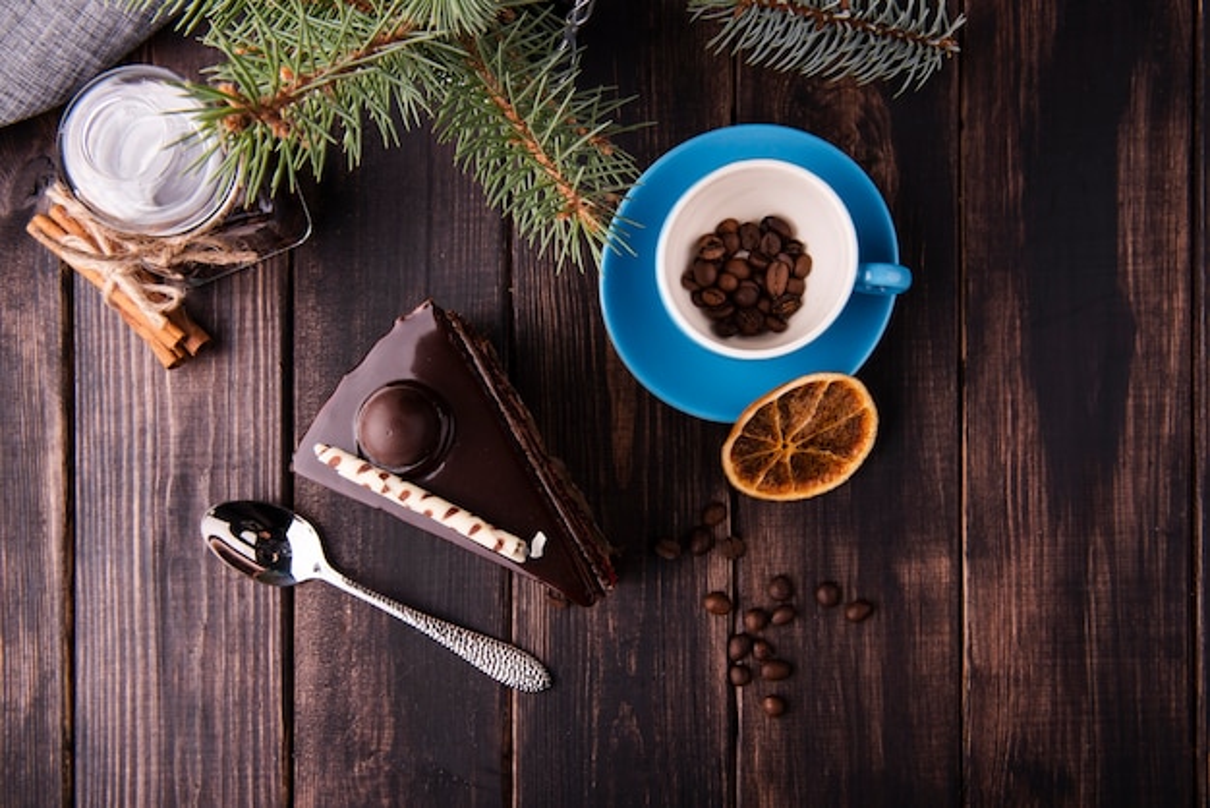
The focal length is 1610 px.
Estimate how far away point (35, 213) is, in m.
0.62
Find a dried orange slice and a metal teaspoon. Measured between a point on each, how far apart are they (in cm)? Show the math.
Dried orange slice: at (801, 437), depth ≈ 59.3 cm
Metal teaspoon: at (306, 559), depth ≈ 62.0 cm
Difference across the image ≈ 19.3 cm
Depth difference = 62.0 - 59.3 = 2.7 cm
Total distance = sqrt(difference across the image^2 + depth difference^2) = sqrt(19.3^2 + 2.7^2) = 19.5 cm
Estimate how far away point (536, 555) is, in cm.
58.0
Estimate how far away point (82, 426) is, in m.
0.63
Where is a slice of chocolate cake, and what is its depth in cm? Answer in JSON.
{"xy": [457, 457], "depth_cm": 57.7}
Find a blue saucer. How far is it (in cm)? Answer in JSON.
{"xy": [663, 337], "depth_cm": 59.8}
